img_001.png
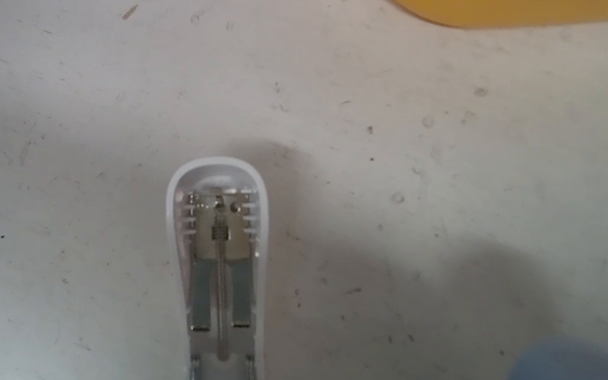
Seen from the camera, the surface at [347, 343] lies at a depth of 0.132 m.
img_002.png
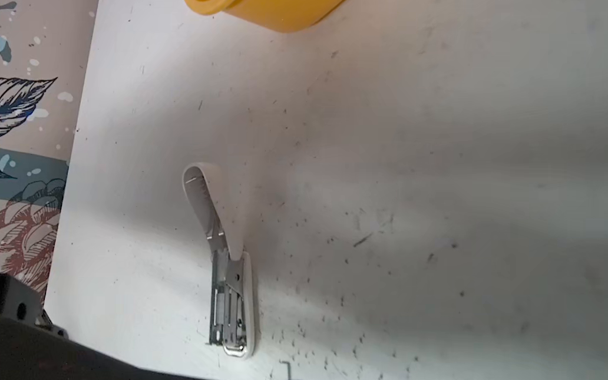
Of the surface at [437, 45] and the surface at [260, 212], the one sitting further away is the surface at [260, 212].
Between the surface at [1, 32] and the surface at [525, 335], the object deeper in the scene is the surface at [1, 32].
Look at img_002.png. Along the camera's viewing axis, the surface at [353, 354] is 0.187 m out.
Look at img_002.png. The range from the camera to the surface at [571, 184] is 0.147 m.
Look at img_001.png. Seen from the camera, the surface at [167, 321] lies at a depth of 0.125 m.
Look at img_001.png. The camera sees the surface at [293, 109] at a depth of 0.150 m.
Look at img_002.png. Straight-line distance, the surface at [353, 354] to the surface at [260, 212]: 0.094 m.
